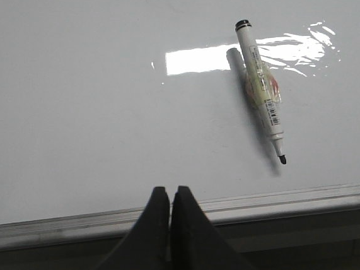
1. What depth does the camera see the marker located at (x=261, y=88) at? Round it.
29 cm
2. Looking at the image, how far left or right of the fingertips is the marker located at (x=261, y=88)? Round it.
9 cm to the right
